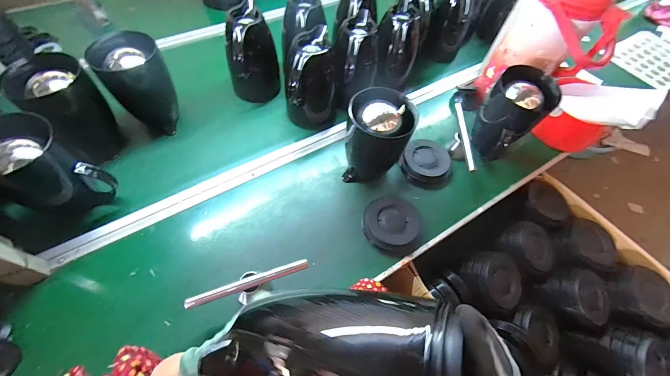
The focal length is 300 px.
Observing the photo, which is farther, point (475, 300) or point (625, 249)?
point (625, 249)

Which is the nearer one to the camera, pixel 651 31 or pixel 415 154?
pixel 415 154

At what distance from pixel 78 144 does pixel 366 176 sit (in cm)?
61.4

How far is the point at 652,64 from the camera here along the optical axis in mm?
1062

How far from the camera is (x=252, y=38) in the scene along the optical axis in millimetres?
713

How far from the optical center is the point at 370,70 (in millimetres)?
752

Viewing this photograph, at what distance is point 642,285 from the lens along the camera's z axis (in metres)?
0.649

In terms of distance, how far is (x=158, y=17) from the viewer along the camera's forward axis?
112.0 centimetres

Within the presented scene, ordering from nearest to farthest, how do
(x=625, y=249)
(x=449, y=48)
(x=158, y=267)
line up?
(x=158, y=267)
(x=625, y=249)
(x=449, y=48)

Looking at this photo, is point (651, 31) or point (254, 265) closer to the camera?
point (254, 265)

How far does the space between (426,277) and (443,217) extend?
0.135 m

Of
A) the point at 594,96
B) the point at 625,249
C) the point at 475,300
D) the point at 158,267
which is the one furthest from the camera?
the point at 594,96

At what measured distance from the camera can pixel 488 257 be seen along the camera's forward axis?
0.648 metres

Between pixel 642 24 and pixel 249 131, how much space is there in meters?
1.572

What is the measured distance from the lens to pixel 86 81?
591 mm

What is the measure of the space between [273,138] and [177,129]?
9.09 inches

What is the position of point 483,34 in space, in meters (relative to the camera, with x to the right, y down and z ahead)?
(0.534, -0.552, 1.071)

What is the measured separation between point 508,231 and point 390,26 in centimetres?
57.9

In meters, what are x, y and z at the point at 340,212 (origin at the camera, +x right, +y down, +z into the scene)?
(0.013, 0.053, 0.653)

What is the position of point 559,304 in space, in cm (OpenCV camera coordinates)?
(49.5, 25.8, 65.6)

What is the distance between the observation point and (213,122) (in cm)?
76.0

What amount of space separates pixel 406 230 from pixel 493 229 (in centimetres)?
23.7

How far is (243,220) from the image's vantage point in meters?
0.619
